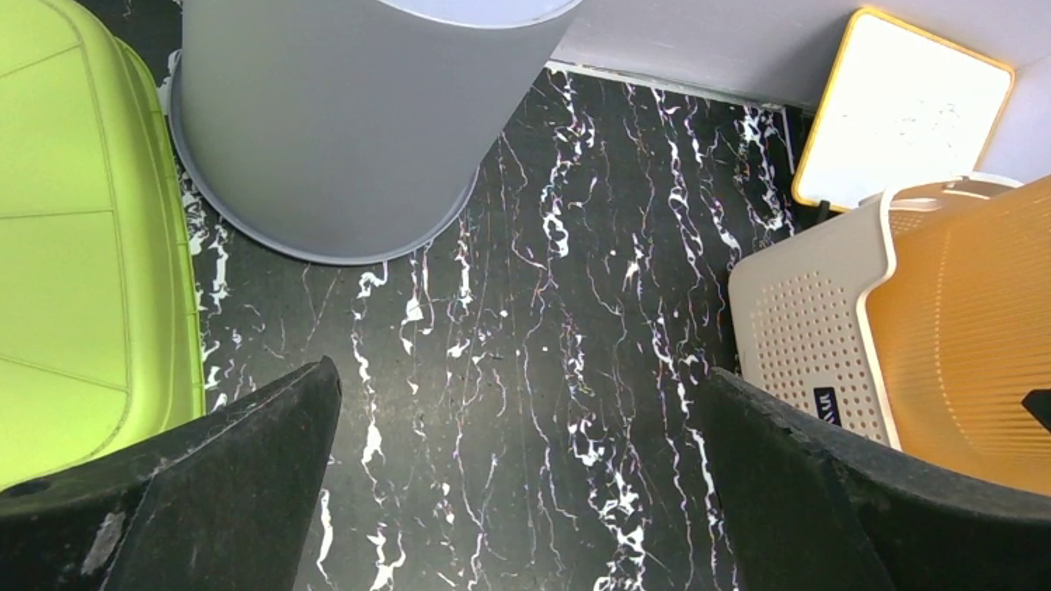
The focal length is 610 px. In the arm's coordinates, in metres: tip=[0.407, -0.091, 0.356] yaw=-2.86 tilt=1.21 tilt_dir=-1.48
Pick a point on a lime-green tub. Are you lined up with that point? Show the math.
Lime-green tub: pixel (69, 324)
Going straight down, the gripper lands at: (314, 441)
Offset right in the picture ≈ -0.147 m
Offset up in the picture ≈ 0.055 m
Picture right, in the arm's axes = (cos(yaw), sin(yaw)) = (cos(-2.86), sin(-2.86)) = (-0.961, -0.278)
Picture up, in the arm's axes = (-sin(yaw), cos(yaw)) = (0.278, -0.961)
Move = offset right × picture right + offset up × picture up = -0.147 × (-0.961, -0.278) + 0.055 × (0.278, -0.961) = (0.157, -0.012) m
Target = tip + move = (0.407, -0.091) + (0.157, -0.012) = (0.564, -0.103) m
Length of the move = √(0.157² + (-0.012)²) = 0.157 m
Lined up (within 0.02 m)? 0.157 ≥ 0.02, so no
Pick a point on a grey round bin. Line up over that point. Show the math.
Grey round bin: pixel (362, 61)
Going straight down, the gripper lands at: (314, 441)
Offset right in the picture ≈ -0.028 m, ignoring height (the point only appears right of the landing spot because of the viewpoint)
Offset up in the picture ≈ 0.154 m
Picture right, in the arm's axes = (cos(yaw), sin(yaw)) = (cos(-2.86), sin(-2.86)) = (-0.961, -0.278)
Picture up, in the arm's axes = (-sin(yaw), cos(yaw)) = (0.278, -0.961)
Move = offset right × picture right + offset up × picture up = -0.028 × (-0.961, -0.278) + 0.154 × (0.278, -0.961) = (0.070, -0.140) m
Target = tip + move = (0.407, -0.091) + (0.070, -0.140) = (0.477, -0.231) m
Length of the move = √(0.070² + (-0.140)²) = 0.157 m
Lined up to begin with (within 0.02 m)? 0.157 ≥ 0.02, so no
